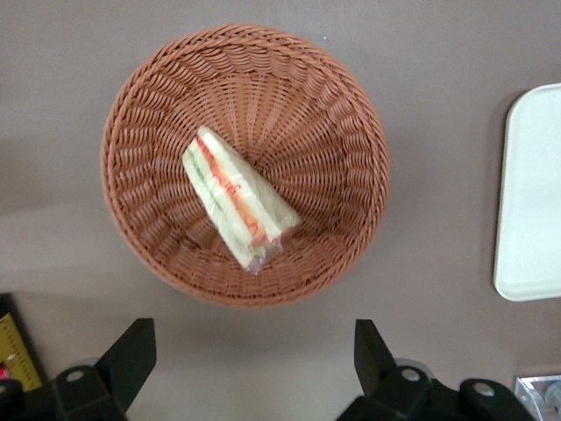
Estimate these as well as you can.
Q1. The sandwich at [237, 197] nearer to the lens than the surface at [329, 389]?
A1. Yep

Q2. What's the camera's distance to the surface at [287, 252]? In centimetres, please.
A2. 41.5 cm

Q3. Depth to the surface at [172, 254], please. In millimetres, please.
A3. 396 mm

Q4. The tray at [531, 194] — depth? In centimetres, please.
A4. 40.1 cm

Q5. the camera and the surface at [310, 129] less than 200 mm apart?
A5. Nope

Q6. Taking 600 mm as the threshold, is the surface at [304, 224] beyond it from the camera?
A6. Nope

